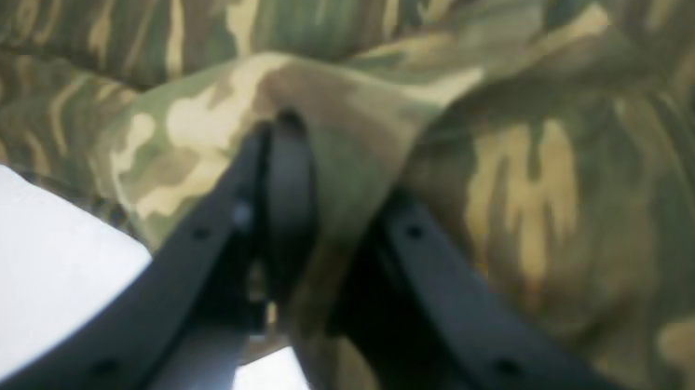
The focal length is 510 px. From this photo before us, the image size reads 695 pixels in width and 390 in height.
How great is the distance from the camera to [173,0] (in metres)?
0.28

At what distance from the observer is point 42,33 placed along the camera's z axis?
330 mm

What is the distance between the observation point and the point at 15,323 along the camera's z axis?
0.31 m

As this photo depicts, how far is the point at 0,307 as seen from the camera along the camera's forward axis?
319mm

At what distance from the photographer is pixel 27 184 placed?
324mm

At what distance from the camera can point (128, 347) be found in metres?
0.06

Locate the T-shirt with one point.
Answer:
(552, 154)

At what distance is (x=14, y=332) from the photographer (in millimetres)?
309
